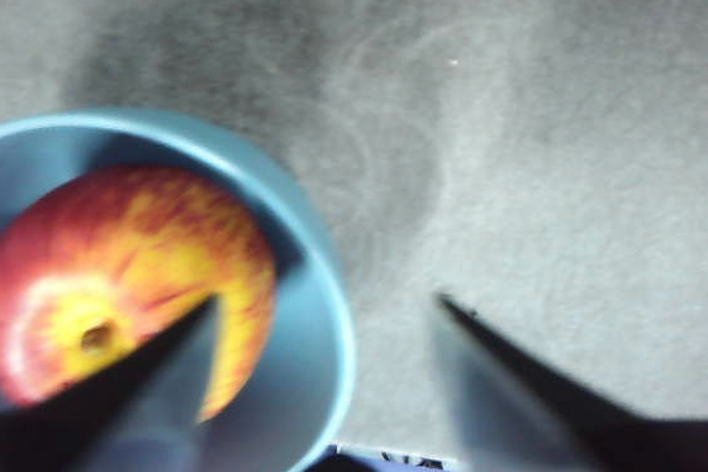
Q1. How far is the blue bowl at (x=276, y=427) from my fingertips? Report lengths in cm.
A1. about 5.0cm

Q2. What translation of the gripper, in its own frame, lands the fingertips on the apple? Report lengths in cm.
A2. left by 4.7cm; up by 1.5cm; forward by 0.1cm

